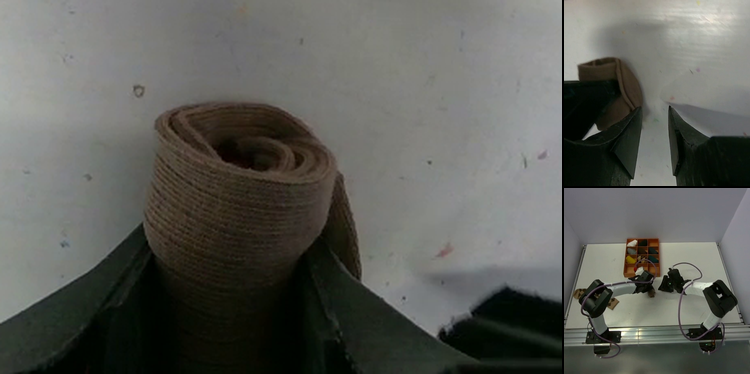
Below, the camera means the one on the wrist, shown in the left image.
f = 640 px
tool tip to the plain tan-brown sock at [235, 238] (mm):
35
